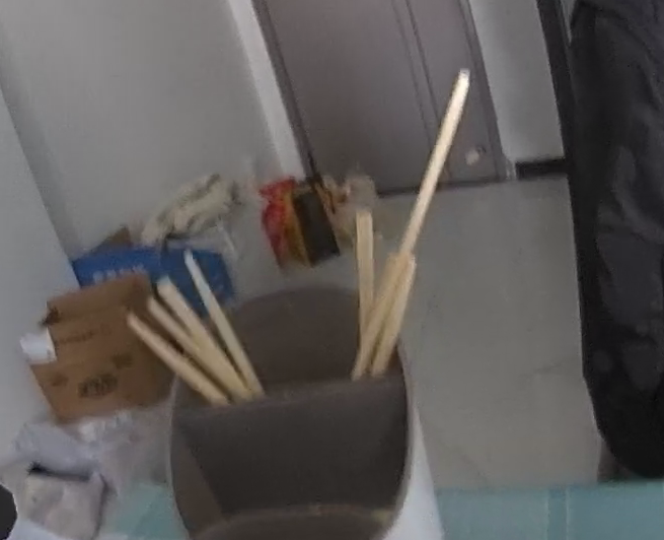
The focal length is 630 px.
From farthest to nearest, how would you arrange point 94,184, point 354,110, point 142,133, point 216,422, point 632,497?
point 354,110, point 142,133, point 94,184, point 632,497, point 216,422

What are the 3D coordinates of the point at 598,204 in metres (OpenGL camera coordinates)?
(0.206, 0.057, -0.456)

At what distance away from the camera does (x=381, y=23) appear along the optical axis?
2.39 m

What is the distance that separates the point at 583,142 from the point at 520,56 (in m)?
1.96

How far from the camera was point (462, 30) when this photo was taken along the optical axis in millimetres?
2304

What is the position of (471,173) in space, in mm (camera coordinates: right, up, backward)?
(576, 410, -2537)

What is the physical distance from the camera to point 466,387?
4.011 ft

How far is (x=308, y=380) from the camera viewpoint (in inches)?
11.50

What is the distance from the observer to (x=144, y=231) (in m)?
1.61

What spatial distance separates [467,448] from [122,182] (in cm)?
118.4

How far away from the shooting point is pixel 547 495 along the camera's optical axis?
35.4cm

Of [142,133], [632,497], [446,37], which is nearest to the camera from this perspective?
[632,497]

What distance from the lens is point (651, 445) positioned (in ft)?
1.60

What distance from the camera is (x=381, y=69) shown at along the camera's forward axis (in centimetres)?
247.2

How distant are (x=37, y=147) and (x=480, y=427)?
3.878 ft

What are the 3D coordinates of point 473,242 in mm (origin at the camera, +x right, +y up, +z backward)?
(448, 95, -1952)

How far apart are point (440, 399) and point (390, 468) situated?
0.97 meters

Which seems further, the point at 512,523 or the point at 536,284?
the point at 536,284

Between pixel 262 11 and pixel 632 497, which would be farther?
pixel 262 11

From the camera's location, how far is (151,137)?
1837mm

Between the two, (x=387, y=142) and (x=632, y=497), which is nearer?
(x=632, y=497)

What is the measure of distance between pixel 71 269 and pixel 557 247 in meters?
1.33

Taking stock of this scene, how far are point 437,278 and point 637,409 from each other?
4.162 feet
